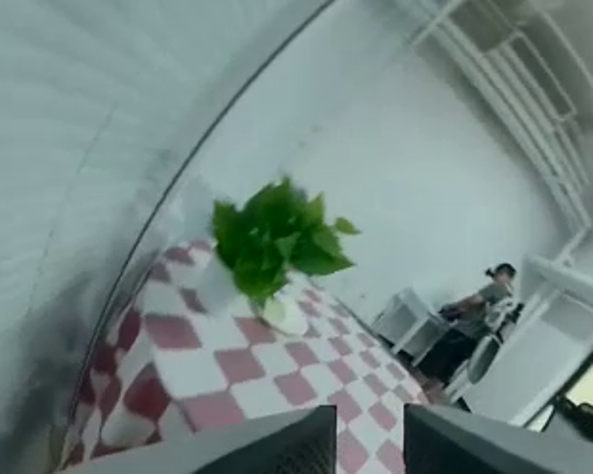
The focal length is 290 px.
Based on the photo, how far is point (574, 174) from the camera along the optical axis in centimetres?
210.5

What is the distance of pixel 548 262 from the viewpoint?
239.9cm

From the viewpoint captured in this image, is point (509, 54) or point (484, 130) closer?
point (509, 54)

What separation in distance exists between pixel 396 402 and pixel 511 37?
272.7 centimetres

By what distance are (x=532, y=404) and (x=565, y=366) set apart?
561 millimetres

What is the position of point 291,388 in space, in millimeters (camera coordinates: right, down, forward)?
(-17, 253, 451)

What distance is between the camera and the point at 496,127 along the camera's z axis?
8.483 ft

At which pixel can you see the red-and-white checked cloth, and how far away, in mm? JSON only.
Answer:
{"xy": [199, 356], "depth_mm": 400}

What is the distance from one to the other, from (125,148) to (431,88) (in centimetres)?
303.0

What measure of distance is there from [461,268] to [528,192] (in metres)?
1.27

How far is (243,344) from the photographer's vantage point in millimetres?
484

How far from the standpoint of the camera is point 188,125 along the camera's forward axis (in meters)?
0.39

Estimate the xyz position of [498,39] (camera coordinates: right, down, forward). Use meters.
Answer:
(1.753, -1.972, 2.041)

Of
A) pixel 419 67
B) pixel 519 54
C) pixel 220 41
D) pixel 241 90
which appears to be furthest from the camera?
pixel 419 67

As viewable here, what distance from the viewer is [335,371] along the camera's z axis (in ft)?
1.91

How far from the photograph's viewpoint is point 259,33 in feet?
1.15

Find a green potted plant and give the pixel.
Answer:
[278, 237]

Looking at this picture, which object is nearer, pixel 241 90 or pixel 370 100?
pixel 241 90

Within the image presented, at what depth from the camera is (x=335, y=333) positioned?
29.75 inches
